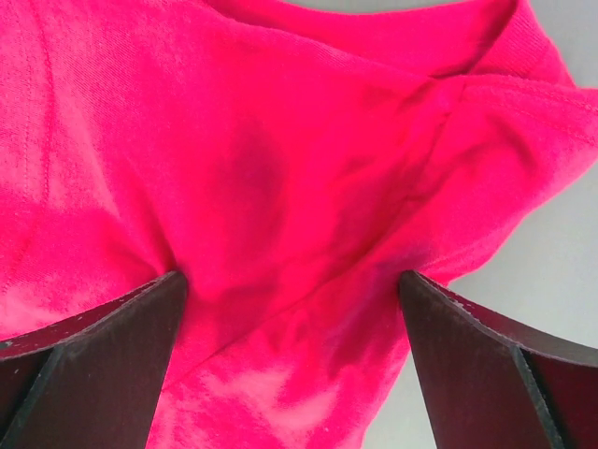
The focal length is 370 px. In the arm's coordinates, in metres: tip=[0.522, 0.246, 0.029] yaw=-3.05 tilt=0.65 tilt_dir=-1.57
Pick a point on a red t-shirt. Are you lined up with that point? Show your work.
Red t-shirt: at (287, 153)
Where the gripper would land if lowered straight down: (289, 277)
Gap right in the picture ≈ -0.001 m
Gap up in the picture ≈ 0.049 m
Picture right, in the arm's axes = (cos(yaw), sin(yaw)) = (cos(-3.05), sin(-3.05)) = (-0.996, -0.091)
Picture up, in the arm's axes = (-sin(yaw), cos(yaw)) = (0.091, -0.996)
Move = gap right × picture right + gap up × picture up = -0.001 × (-0.996, -0.091) + 0.049 × (0.091, -0.996) = (0.005, -0.049) m
Goal = tip + move = (0.522, 0.246) + (0.005, -0.049) = (0.527, 0.197) m
Length of the move = √(0.005² + (-0.049)²) = 0.049 m
Lined up (within 0.02 m)? 0.049 ≥ 0.02, so no
